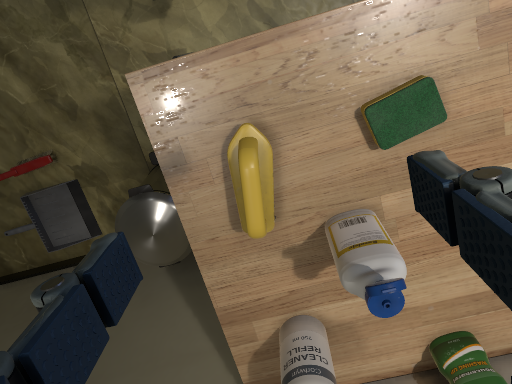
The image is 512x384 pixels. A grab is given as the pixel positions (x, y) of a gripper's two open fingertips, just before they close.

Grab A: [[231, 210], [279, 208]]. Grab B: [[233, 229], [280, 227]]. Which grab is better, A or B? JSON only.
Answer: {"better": "A", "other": "off_balance"}

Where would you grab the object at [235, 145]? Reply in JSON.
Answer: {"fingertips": [[226, 192], [279, 188]]}

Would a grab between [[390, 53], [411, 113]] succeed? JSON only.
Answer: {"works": false, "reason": "finger_hits_object"}

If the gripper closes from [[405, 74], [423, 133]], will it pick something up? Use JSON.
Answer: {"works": true}

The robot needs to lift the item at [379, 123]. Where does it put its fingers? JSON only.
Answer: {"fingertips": [[388, 82], [412, 139]]}

